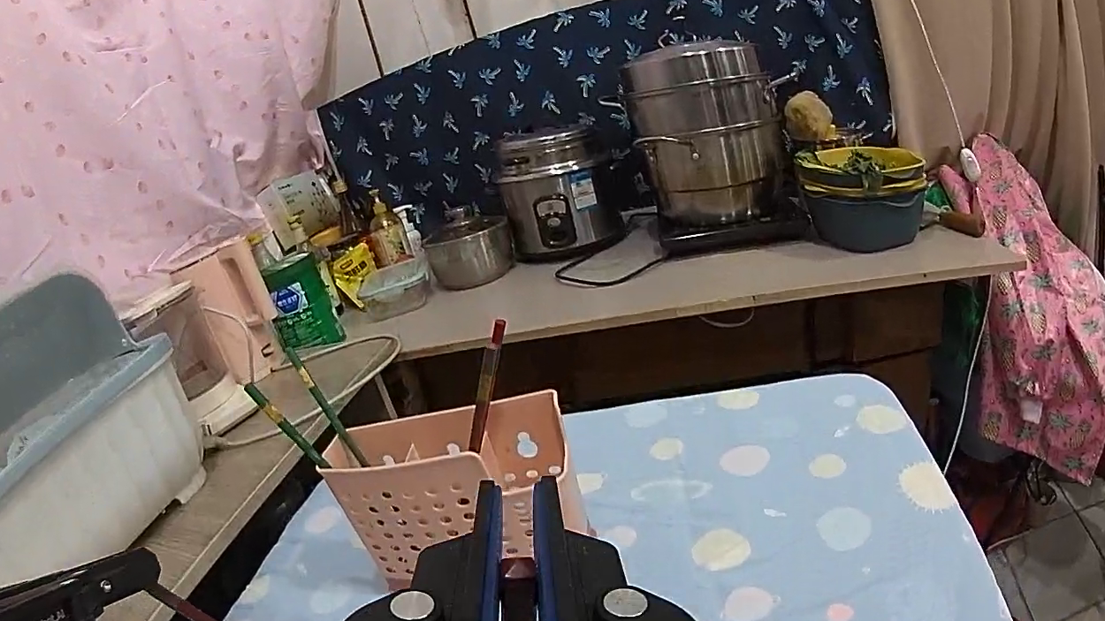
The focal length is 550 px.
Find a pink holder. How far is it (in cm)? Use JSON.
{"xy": [400, 509], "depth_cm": 39.0}
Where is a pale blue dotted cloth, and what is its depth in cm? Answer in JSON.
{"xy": [793, 504], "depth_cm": 40.4}
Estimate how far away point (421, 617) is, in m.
0.073
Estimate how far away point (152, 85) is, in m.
0.797
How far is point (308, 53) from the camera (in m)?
1.198
